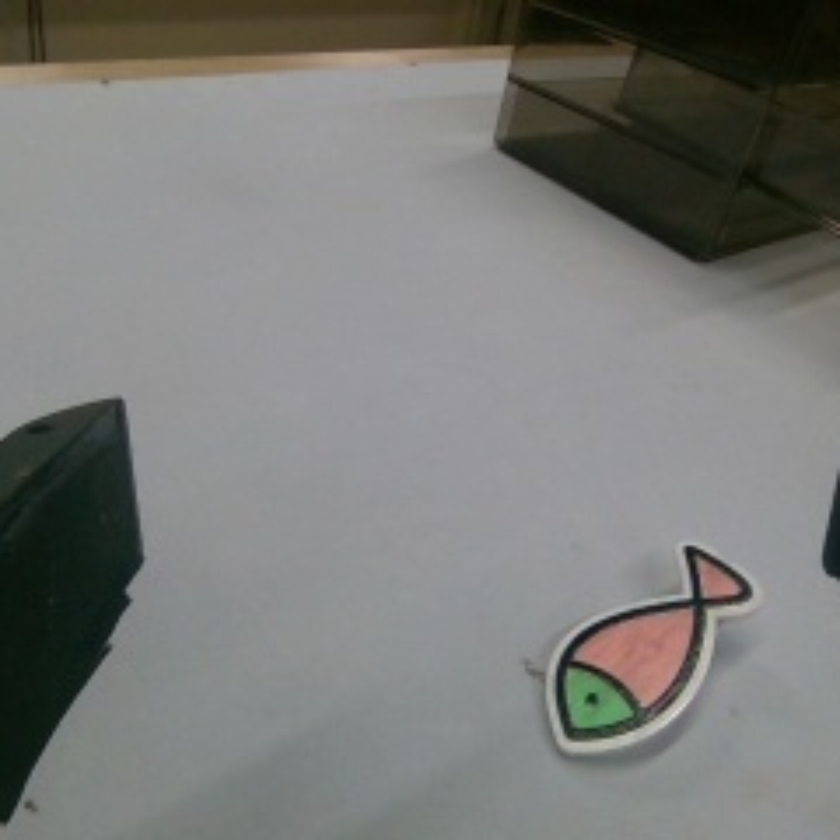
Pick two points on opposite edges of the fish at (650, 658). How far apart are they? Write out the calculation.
True size ≈ 2.2 cm
Edges: (614, 611), (686, 705)
Size in the image = √((686 - 614)² + (705 - 611)²) = 118 px
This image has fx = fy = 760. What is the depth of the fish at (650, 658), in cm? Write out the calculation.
Depth = focal length × true size / size in the image = 760 × 2.2 / 118 = 14.2 cm
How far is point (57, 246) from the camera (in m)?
0.248
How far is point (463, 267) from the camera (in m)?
0.278
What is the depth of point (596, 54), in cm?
32.0
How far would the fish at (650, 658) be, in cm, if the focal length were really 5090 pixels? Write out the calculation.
Depth = focal length × true size / size in the image = 5090 × 2.2 / 118 = 94.9 cm
